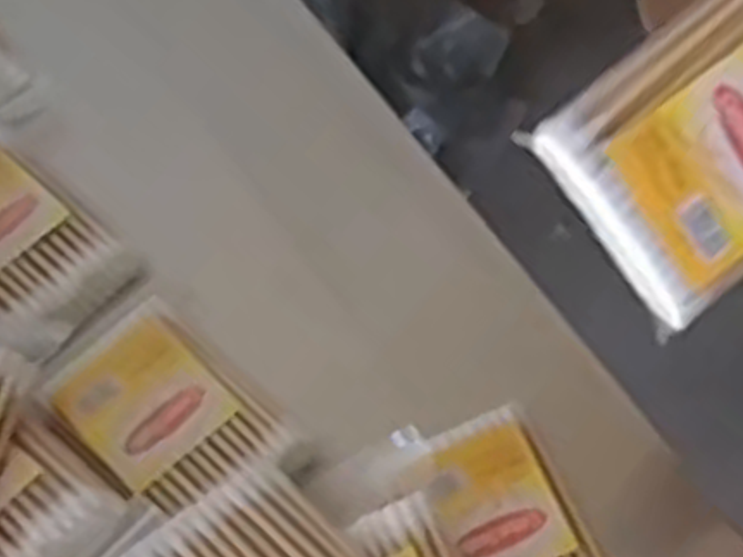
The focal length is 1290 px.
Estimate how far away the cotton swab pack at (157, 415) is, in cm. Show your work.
Edge pixels: (126, 299), (294, 466)
Physical size ≈ 7.1 cm
Size in the image = sqrt((294 - 126)^2 + (466 - 299)^2) = 237 px
Distance from the camera = focal length * physical size / size in the image = 1290 * 7.1 / 237 = 38.6 cm
